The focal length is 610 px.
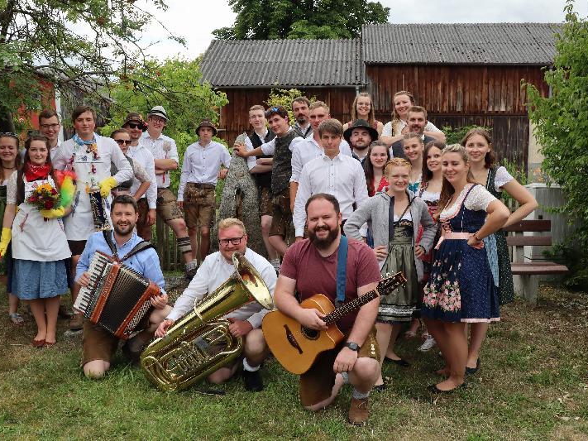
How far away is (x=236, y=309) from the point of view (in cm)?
461

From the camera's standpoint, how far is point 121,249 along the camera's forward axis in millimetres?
5330

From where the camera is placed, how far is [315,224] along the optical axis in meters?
4.19

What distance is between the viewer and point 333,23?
3515 centimetres

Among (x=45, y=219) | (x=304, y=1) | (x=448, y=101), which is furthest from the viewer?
(x=304, y=1)

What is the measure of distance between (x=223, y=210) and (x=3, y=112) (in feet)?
8.86

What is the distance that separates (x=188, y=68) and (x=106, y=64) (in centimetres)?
838

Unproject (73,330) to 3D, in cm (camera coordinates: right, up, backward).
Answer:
(-231, -115, -632)

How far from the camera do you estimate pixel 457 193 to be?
4.85 m

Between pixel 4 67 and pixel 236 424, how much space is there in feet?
12.9

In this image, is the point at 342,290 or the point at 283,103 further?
the point at 283,103

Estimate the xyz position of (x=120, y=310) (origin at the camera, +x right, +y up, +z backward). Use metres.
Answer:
(-1.46, -0.76, -5.08)

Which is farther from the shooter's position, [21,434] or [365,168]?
[365,168]

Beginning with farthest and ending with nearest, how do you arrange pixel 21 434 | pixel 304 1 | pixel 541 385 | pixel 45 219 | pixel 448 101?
pixel 304 1, pixel 448 101, pixel 45 219, pixel 541 385, pixel 21 434

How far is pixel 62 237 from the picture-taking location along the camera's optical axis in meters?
6.12

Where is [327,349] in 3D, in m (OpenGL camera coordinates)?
(0.23, -0.88, -4.17)

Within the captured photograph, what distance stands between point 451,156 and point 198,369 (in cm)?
256

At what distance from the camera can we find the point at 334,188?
5.93 m

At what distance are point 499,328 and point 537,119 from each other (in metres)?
3.18

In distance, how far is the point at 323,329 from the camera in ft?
13.6

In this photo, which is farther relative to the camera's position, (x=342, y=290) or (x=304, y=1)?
(x=304, y=1)

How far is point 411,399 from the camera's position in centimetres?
475

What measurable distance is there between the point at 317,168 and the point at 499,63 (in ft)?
74.0
